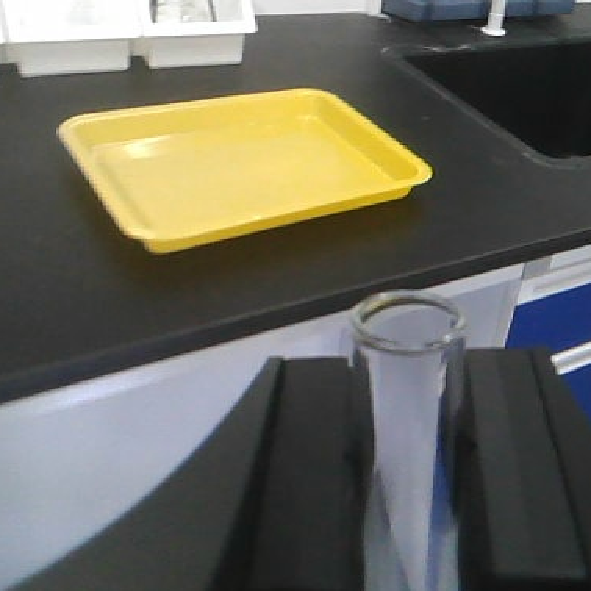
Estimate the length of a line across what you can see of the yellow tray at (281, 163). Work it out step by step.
Physical size ~ 33.6 cm
Opposite edges: (93, 187), (403, 148)
Size in the image = sqrt((403 - 93)**2 + (187 - 148)**2) = 312 px
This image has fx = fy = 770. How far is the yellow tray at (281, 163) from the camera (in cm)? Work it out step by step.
Distance = focal length * physical size / size in the image = 770 * 33.6 / 312 = 82.9 cm
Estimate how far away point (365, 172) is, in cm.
89.3
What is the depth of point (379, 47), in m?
1.286
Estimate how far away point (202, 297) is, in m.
0.663
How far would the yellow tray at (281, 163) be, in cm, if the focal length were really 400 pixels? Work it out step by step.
Distance = focal length * physical size / size in the image = 400 * 33.6 / 312 = 43.1 cm
